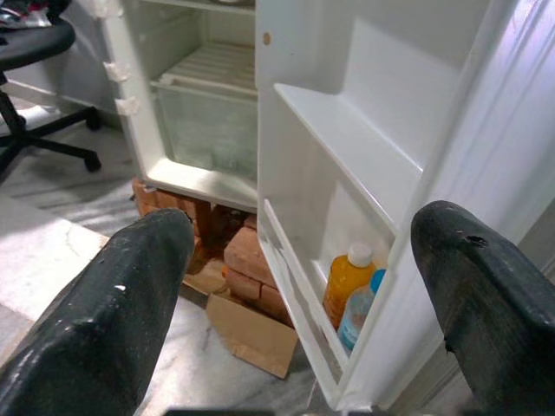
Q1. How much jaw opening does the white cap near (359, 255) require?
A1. About 3.1 centimetres.

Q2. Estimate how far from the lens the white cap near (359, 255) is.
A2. About 46.4 centimetres.

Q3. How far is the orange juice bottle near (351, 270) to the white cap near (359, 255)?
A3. About 2.4 centimetres.

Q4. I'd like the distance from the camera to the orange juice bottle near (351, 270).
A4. About 46.8 centimetres.

